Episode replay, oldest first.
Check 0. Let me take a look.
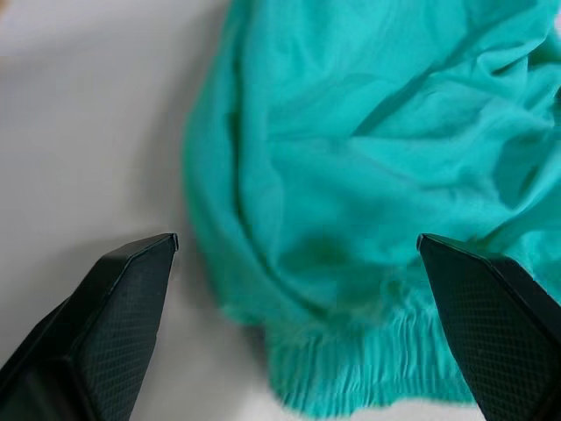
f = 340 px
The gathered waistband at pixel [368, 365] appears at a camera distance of 10.2 cm.
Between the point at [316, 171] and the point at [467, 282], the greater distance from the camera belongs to the point at [316, 171].
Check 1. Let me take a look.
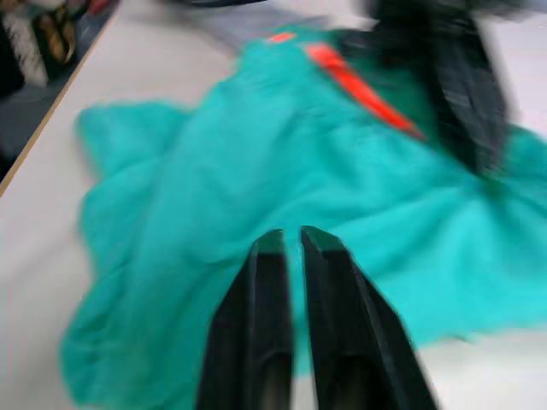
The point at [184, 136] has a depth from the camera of 14.2 cm.
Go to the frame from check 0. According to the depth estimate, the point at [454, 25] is 17.4 cm from the camera.
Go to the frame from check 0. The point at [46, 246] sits 9.0 cm from the camera.
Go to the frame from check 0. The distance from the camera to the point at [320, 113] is 11.8 cm.
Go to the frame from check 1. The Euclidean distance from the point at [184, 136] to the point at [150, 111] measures 3.3 cm.
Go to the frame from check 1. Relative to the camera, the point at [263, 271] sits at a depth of 7.3 cm.
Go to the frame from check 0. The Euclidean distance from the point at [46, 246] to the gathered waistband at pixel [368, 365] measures 9.7 cm.
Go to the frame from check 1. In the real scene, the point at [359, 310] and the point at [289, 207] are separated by 7.3 cm, point to point.
